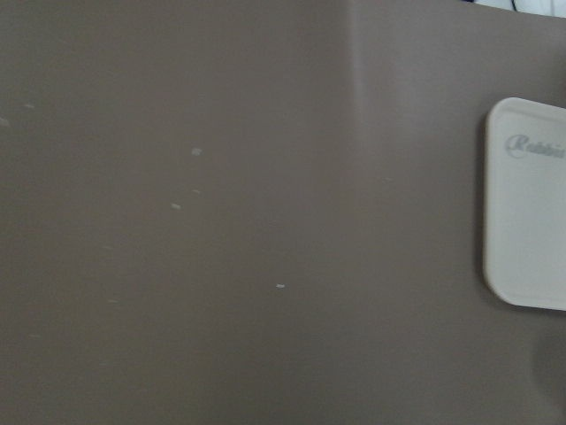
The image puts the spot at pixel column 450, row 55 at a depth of 43.9 centimeters.
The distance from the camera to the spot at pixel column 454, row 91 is 43.6 centimeters.
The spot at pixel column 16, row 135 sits 34.1 centimeters from the camera.
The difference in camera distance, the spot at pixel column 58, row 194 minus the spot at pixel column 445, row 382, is -5.8 centimeters.
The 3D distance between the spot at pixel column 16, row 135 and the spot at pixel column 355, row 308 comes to 33.3 centimeters.
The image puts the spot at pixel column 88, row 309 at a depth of 34.0 centimeters.
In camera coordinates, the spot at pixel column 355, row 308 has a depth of 38.9 centimeters.
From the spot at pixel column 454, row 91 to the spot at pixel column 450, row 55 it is 4.0 centimeters.
